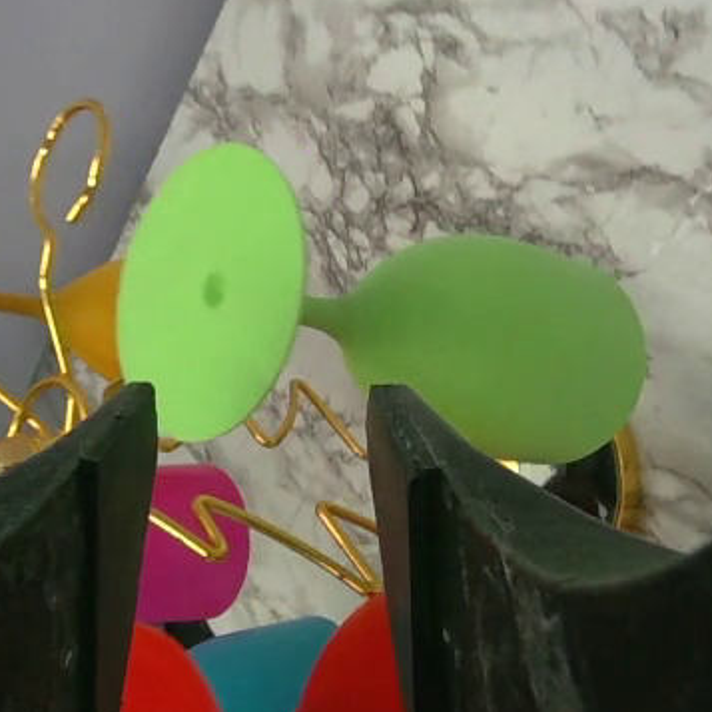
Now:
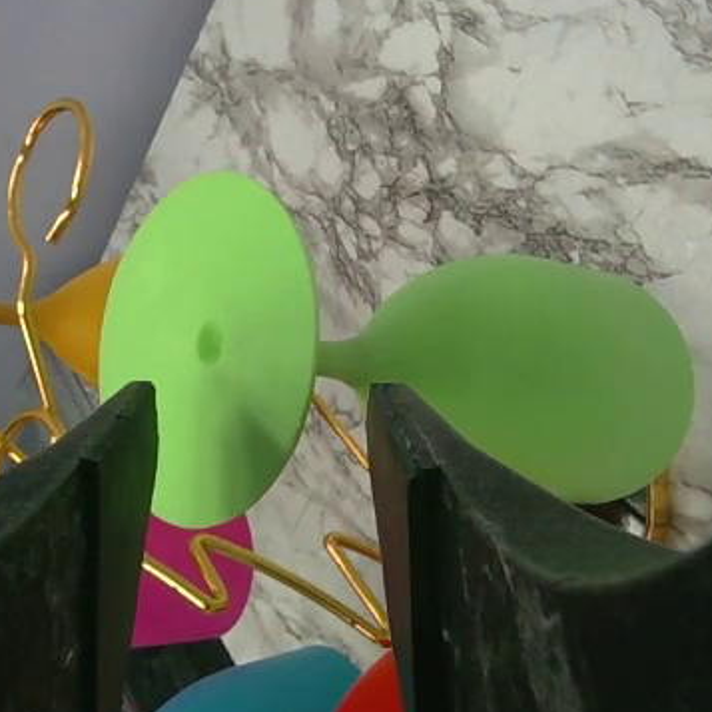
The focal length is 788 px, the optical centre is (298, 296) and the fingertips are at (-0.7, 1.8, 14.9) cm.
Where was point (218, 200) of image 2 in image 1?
[224, 168]
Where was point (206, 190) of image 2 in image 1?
[213, 160]
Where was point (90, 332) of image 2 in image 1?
[102, 319]
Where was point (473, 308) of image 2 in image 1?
[445, 272]
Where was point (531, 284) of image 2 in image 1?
[504, 262]
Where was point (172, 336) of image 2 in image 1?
[180, 290]
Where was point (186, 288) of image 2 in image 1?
[194, 245]
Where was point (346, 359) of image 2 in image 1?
[332, 313]
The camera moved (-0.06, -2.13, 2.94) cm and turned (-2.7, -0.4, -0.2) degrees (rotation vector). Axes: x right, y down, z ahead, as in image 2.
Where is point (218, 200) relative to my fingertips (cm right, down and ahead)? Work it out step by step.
Same point in image 1: (224, 168)
Lens distortion: small
Without the rotation = (224, 168) rotated by (2.7, 0.4, 0.2) degrees = (229, 129)
Shift in y = 129 - 200 = -71 px
Pixels from centre = 129 - 296 = -167 px
Depth = (focal length * move down - pixels from centre * move ahead) / shift = (788 * (-2.13) - (-167) * 2.94) / (-71) = (-1678.44 - (-490.98)) / (-71) = -1187.46 / (-71) = 16.7 cm
Right of the camera = (x - centre x) * depth / focal length = (218 - 298) * 16.7 / 788 = -1.7 cm
Down from the camera = (y - centre y) * depth / focal length = (200 - 296) * 16.7 / 788 = -2.0 cm
Offset = (right, down, depth) - fingertips = (-1.7, -2.0, 16.7) - (-0.7, 1.8, 14.9) = (-1.0, -3.8, 1.8) cm
Between the fingers? no
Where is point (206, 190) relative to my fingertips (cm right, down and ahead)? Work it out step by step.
Same point in image 1: (213, 160)
Lens distortion: small
Without the rotation = (213, 160) rotated by (2.7, 0.4, 0.2) degrees = (218, 121)
Shift in y = 121 - 190 = -69 px
Pixels from centre = 121 - 296 = -175 px
Depth = (focal length * move down - pixels from centre * move ahead) / shift = (788 * (-2.13) - (-175) * 2.94) / (-69) = (-1678.44 - (-514.5)) / (-69) = -1163.94 / (-69) = 16.9 cm
Right of the camera = (x - centre x) * depth / focal length = (206 - 298) * 16.9 / 788 = -2.0 cm
Down from the camera = (y - centre y) * depth / focal length = (190 - 296) * 16.9 / 788 = -2.3 cm
Offset = (right, down, depth) - fingertips = (-2.0, -2.3, 16.9) - (-0.7, 1.8, 14.9) = (-1.3, -4.1, 2.0) cm
Between the fingers? no
